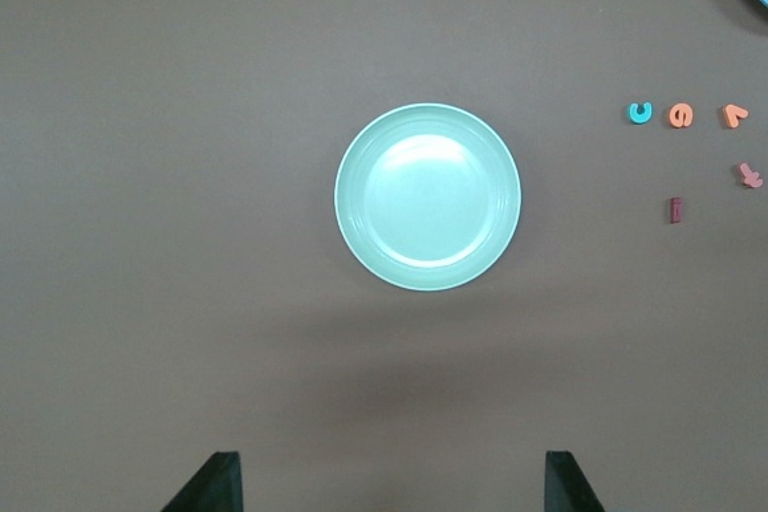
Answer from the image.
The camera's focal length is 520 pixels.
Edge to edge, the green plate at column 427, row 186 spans 197 millimetres.
